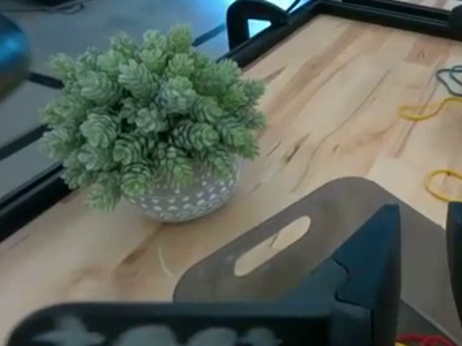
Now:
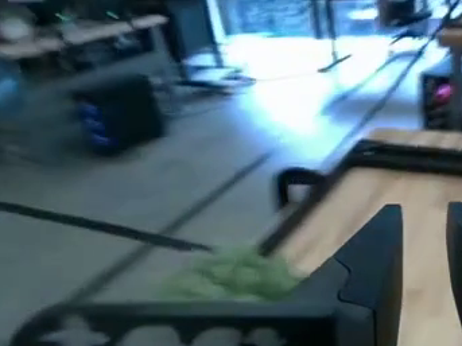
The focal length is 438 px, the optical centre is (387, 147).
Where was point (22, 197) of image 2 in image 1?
out of view
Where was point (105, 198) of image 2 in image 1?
[41, 49]
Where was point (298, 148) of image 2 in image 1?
hidden
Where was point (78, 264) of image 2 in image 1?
[11, 114]
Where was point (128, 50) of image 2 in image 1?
out of view
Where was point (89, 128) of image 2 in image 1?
out of view
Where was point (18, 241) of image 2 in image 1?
out of view
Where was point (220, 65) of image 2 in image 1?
out of view
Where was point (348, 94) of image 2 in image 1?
out of view
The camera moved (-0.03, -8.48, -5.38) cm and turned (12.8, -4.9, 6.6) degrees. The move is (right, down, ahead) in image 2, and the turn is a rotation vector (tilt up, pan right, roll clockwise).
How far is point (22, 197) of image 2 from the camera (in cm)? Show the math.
Same point in image 1: out of view, so can't triangulate
Estimated depth ≈ 269.7 cm
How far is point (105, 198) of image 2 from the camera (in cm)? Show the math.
Same point in image 1: (41, 49)
Lens distortion: too large to triangulate
Estimated depth ≈ 260.6 cm
